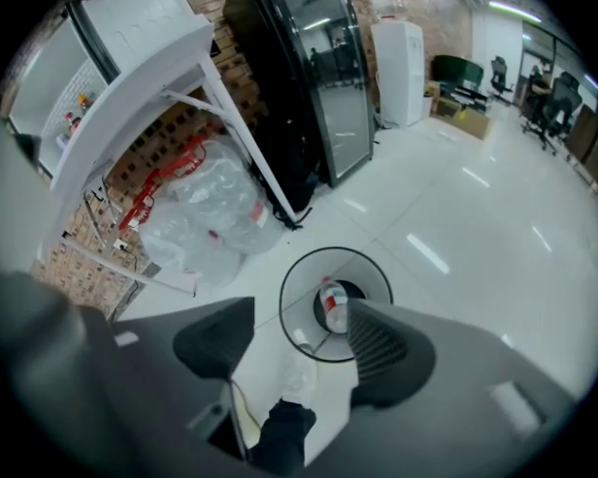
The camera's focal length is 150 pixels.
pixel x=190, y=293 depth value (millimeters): 727
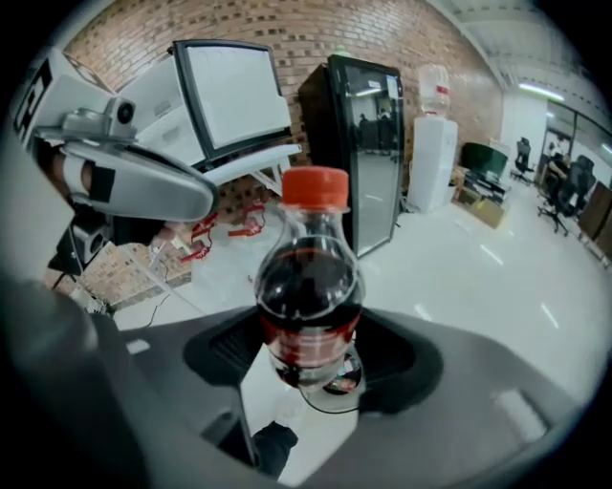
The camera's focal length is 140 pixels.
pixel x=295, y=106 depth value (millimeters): 662
